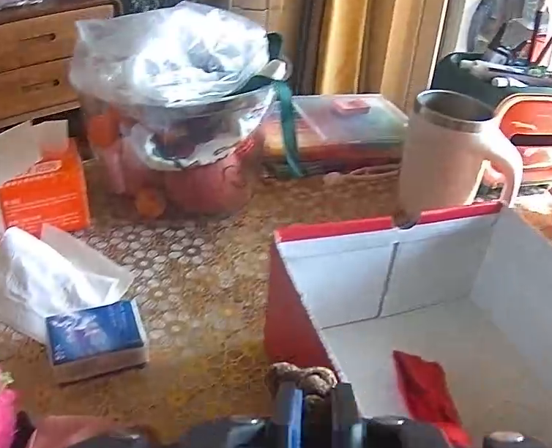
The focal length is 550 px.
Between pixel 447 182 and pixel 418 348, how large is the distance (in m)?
0.194

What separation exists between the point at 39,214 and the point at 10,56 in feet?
3.770

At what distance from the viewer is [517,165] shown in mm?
519

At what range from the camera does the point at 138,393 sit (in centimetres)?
38.1

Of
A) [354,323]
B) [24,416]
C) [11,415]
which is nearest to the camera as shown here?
[11,415]

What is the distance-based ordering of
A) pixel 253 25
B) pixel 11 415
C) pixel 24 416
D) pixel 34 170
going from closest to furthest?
pixel 11 415 < pixel 24 416 < pixel 34 170 < pixel 253 25

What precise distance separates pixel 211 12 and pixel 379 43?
134.8 centimetres

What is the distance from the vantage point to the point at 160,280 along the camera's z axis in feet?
1.595

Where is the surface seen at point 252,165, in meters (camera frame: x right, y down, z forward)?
(-0.025, -0.062, 0.582)

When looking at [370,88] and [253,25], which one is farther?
[370,88]

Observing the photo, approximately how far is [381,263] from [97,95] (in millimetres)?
281

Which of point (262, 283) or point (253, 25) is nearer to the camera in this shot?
point (262, 283)

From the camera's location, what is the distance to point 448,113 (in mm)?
563

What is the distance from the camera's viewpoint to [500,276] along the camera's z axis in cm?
43.8

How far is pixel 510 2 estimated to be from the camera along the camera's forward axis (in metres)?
1.844

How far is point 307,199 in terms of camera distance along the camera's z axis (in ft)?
2.007

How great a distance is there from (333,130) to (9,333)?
16.93 inches

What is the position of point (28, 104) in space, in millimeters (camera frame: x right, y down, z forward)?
(-746, -368, 1501)

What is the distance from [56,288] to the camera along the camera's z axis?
1.474 ft

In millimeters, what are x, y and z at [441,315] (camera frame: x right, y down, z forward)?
(145, 80, 458)

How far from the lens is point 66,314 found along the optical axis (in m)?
0.403

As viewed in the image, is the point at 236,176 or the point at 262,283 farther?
the point at 236,176

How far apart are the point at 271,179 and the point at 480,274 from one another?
0.901 feet
